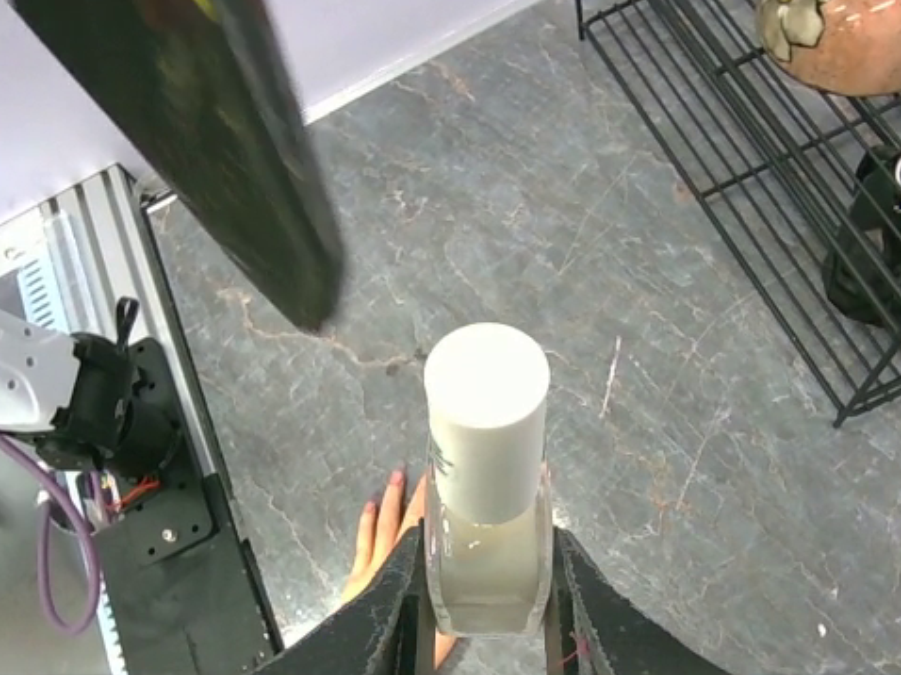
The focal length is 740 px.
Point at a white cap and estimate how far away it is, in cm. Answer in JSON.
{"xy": [489, 368], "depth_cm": 9.3}
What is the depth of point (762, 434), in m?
0.533
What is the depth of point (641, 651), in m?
0.093
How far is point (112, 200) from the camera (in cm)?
72.4
